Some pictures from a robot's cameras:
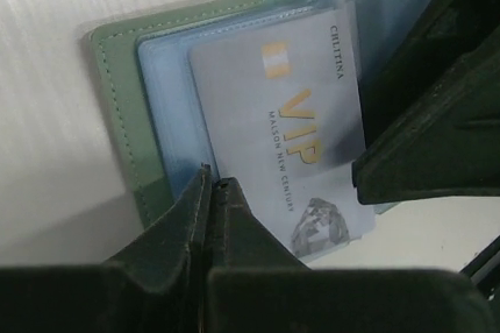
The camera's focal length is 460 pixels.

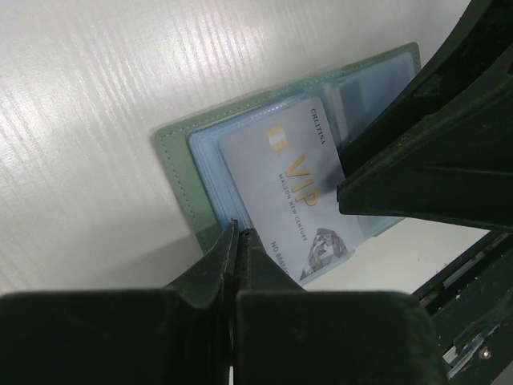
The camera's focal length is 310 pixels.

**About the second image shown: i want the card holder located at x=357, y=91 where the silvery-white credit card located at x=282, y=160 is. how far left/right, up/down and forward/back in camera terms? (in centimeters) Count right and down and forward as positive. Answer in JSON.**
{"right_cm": -4.1, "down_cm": 3.8, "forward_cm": -1.4}

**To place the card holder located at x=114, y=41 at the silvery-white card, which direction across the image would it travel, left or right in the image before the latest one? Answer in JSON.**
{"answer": "right"}

